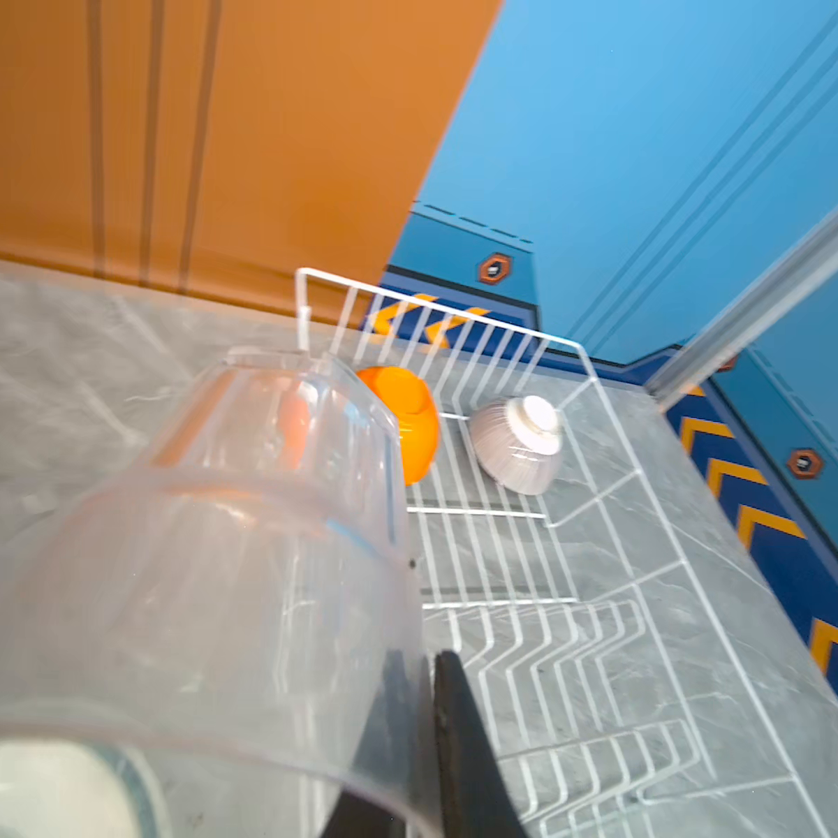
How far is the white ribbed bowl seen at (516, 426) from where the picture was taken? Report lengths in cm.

Roughly 49.2 cm from the viewpoint.

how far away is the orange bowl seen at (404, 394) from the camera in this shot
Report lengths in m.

I'd estimate 0.416 m.

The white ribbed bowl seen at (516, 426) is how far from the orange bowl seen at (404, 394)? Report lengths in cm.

Somewhere around 14.0 cm.

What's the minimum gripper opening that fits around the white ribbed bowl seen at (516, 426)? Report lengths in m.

It's about 0.094 m across.

